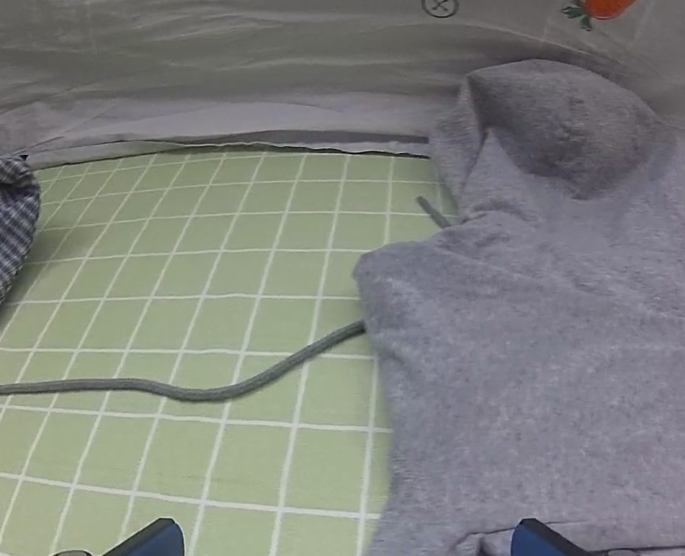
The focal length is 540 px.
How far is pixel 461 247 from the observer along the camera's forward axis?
0.323m

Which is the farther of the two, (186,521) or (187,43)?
(187,43)

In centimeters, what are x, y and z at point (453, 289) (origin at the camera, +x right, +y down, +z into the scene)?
(5.8, 0.5, 28.1)

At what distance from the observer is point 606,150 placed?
38.9 cm

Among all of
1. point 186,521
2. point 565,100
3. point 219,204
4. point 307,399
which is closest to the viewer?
point 186,521

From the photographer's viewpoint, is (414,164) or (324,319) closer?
(324,319)

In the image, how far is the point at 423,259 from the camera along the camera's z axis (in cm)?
28.6

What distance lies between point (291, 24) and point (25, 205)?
0.263 m

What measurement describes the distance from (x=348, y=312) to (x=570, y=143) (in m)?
0.225

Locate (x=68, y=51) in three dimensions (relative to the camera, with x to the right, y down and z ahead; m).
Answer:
(-0.268, -0.243, 0.458)

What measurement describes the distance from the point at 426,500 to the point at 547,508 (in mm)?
54

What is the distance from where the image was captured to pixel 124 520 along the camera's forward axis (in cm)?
22.5

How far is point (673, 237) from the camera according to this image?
1.062ft

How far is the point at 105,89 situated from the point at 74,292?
0.248 m

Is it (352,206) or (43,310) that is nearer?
(43,310)

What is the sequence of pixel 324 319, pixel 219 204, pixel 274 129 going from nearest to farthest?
pixel 324 319 < pixel 219 204 < pixel 274 129

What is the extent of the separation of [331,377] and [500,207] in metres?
0.167

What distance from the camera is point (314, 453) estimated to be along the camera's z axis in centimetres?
25.0

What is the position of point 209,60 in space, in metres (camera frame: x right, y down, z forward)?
(-0.120, -0.207, 0.462)

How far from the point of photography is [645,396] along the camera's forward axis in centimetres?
24.5

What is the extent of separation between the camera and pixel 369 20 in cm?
42.4

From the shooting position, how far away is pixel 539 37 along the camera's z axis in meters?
0.412

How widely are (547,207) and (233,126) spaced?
0.287 meters
